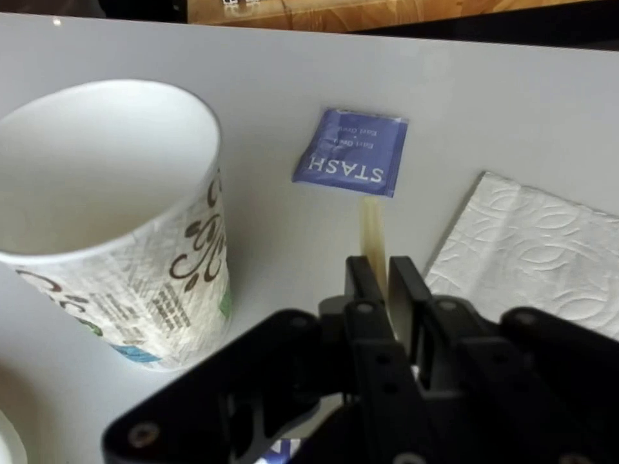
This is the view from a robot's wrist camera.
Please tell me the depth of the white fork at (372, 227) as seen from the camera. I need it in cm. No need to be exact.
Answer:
~18 centimetres
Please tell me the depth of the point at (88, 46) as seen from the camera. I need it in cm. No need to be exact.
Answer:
~41 centimetres
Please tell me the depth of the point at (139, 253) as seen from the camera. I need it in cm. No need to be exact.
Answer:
~14 centimetres
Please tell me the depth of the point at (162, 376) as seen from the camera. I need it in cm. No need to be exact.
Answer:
~22 centimetres
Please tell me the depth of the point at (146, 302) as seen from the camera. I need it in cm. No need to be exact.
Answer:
~16 centimetres
